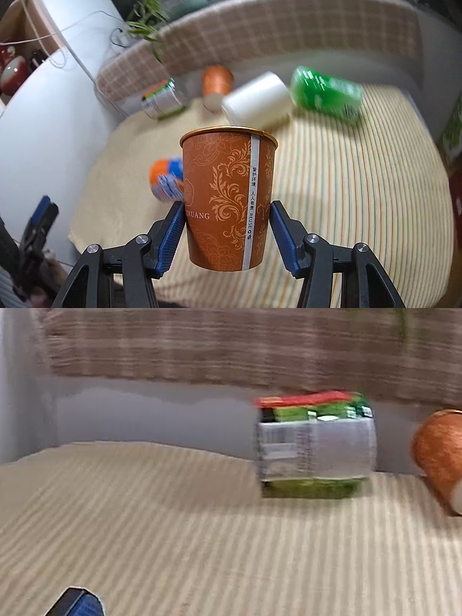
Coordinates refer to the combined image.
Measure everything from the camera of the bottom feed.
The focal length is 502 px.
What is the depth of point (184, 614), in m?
0.303
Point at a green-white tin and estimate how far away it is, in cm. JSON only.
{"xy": [315, 448], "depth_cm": 41.4}
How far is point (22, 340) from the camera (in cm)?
49.0
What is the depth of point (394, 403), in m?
0.504
